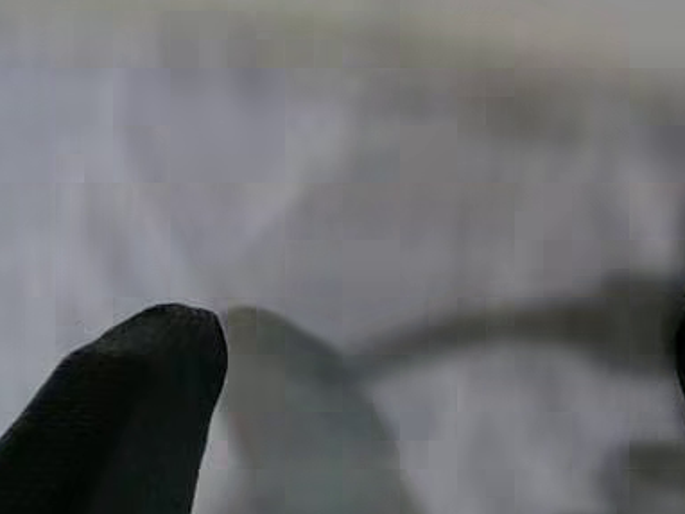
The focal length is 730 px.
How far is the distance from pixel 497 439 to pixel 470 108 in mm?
49

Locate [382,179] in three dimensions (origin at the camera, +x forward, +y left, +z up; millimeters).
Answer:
(108, -6, 11)

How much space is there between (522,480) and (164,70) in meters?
0.082

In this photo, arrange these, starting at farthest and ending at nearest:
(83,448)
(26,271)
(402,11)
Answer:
(26,271)
(402,11)
(83,448)

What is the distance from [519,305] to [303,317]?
33 mm

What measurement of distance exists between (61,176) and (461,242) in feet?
0.211

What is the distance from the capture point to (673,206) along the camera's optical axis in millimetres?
98

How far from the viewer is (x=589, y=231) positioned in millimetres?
103

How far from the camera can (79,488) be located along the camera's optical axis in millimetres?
64

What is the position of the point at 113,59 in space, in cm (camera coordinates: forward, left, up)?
(11.3, 3.4, 3.0)

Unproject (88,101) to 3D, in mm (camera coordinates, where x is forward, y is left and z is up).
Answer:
(116, 39, 24)

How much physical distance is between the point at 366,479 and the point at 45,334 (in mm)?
58

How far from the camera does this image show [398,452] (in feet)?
0.368

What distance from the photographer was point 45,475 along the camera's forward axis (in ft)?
0.212

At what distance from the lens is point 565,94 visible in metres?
0.098

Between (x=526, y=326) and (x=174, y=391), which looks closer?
(x=174, y=391)

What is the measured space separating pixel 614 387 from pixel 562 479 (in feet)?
0.053

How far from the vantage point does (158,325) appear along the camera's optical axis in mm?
92

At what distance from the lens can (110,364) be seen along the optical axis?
80mm

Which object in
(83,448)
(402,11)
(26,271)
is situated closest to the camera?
(83,448)

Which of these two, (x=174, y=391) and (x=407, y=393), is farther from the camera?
(x=407, y=393)

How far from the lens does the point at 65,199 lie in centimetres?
12.0

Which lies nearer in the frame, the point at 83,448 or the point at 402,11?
the point at 83,448
